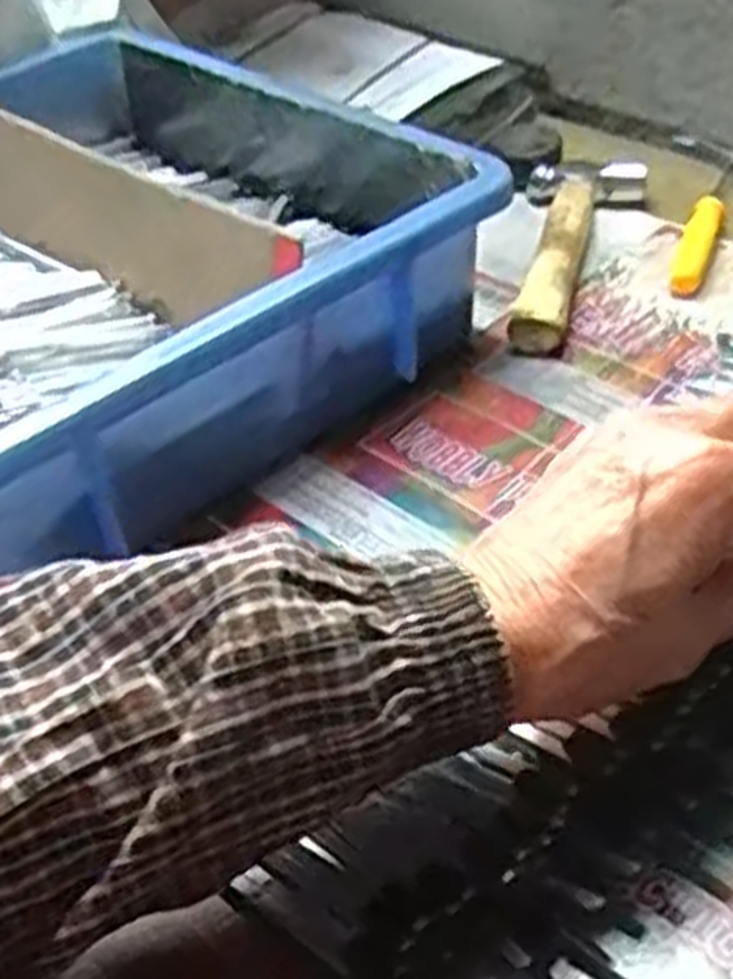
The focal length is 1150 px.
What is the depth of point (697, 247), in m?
0.548
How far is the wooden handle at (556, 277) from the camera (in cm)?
54.9
